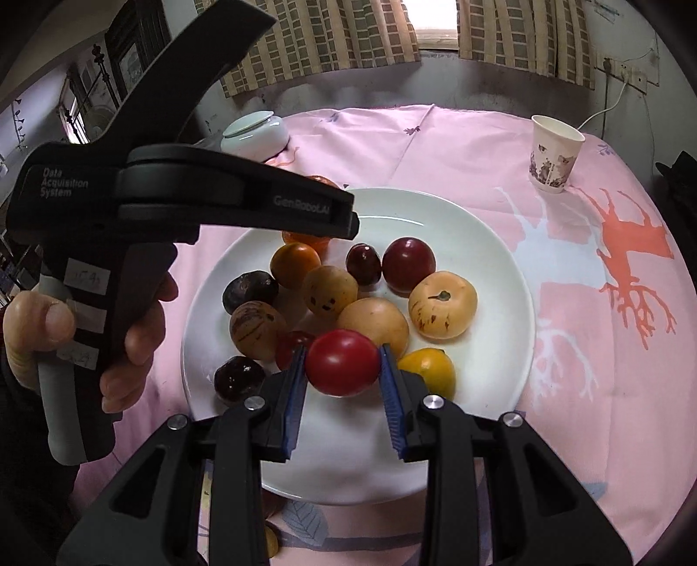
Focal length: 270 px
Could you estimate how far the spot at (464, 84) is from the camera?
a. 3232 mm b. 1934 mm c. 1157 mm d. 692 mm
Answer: d.
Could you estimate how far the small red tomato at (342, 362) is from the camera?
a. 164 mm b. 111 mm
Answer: b.
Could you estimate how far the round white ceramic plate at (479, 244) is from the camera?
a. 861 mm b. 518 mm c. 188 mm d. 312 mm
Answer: c.
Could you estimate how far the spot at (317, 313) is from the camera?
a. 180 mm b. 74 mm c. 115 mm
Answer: a.
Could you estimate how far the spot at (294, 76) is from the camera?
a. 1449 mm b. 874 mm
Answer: b.
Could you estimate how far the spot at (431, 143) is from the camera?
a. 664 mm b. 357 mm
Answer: b.
